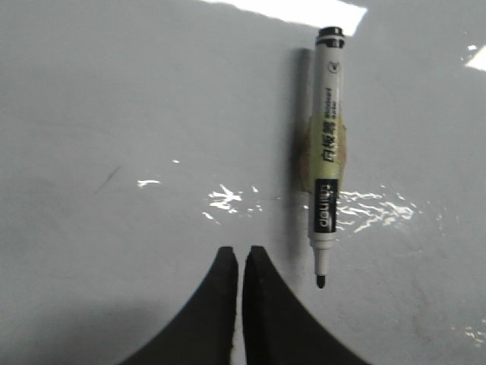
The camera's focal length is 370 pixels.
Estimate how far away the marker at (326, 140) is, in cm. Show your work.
Actual size ~ 13.8 cm
Edge pixels: (324, 285), (329, 27)
Apparent size = sqrt((329 - 324)**2 + (285 - 27)**2) = 258 px
Distance from the camera = focal length * actual size / apparent size = 370 * 13.8 / 258 = 19.8 cm
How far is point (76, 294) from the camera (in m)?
0.183
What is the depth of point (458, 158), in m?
0.261
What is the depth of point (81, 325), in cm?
18.4
